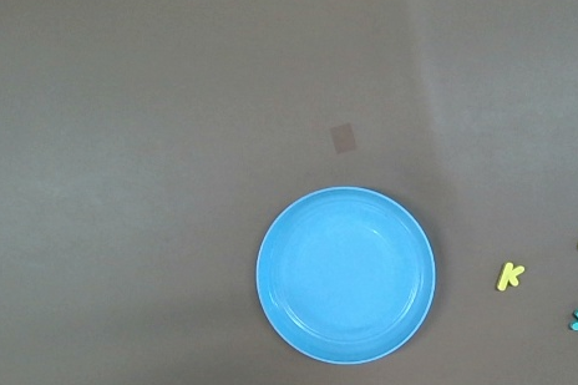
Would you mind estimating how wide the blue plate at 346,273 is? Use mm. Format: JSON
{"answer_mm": 197}
